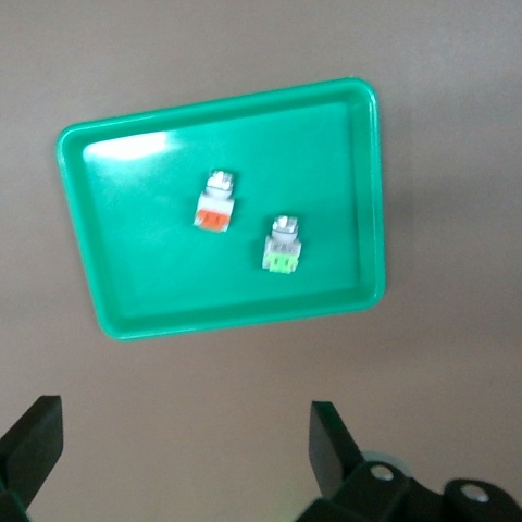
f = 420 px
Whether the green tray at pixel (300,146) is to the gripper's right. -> Yep
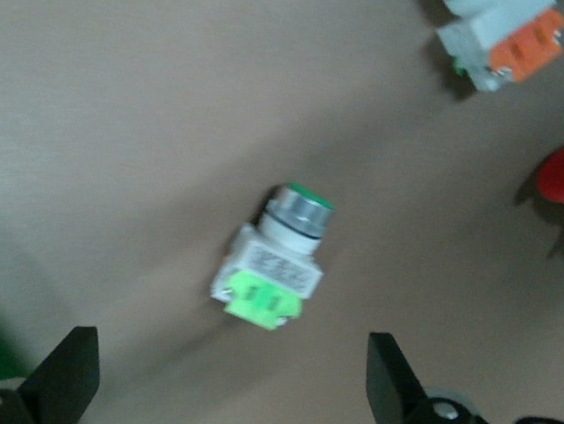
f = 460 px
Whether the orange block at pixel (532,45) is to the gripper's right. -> Yep
